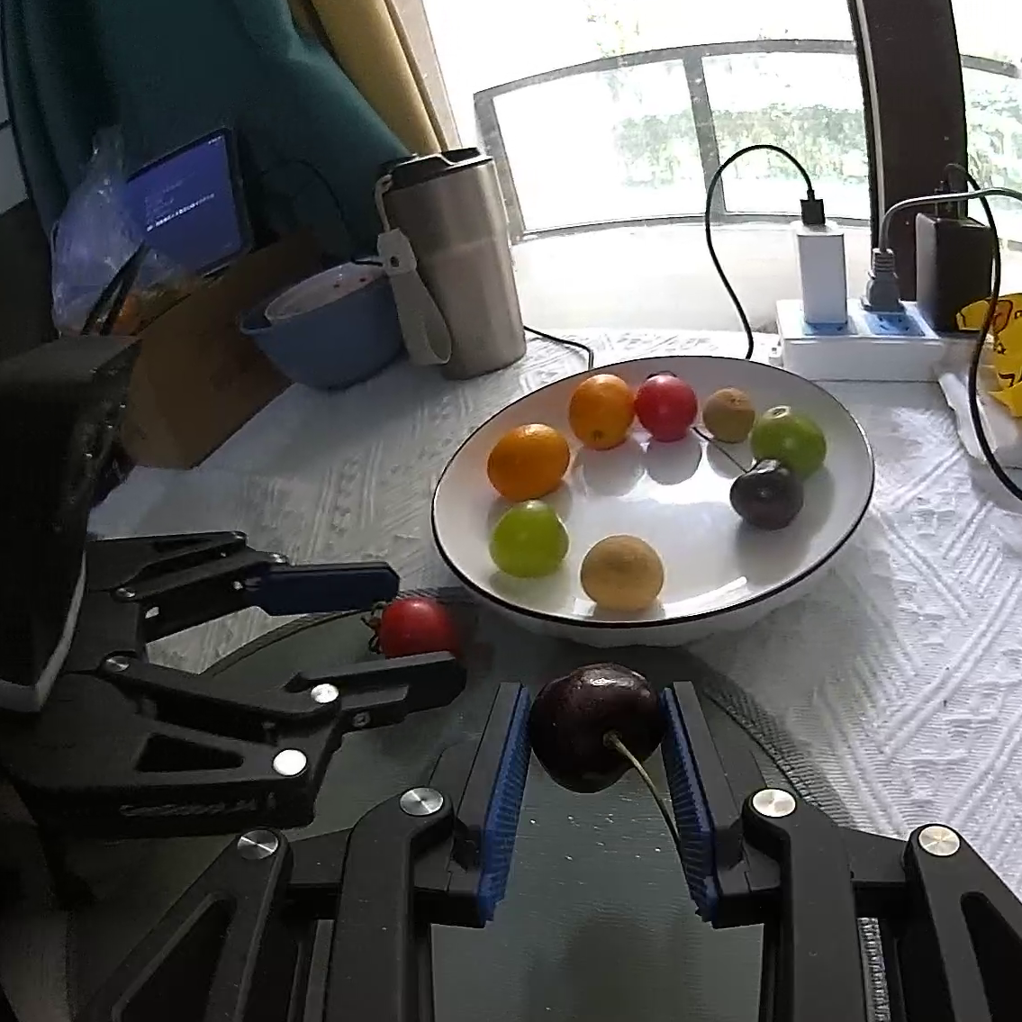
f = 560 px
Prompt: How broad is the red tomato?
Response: Approx. 30 mm.

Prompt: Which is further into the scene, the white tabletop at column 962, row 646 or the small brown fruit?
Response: The small brown fruit.

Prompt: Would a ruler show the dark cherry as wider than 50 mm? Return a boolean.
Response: False

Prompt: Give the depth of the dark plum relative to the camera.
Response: Approx. 192 mm.

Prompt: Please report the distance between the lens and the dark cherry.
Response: Approx. 109 mm.

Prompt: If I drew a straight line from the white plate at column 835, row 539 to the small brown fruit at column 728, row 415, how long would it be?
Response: Approx. 97 mm.

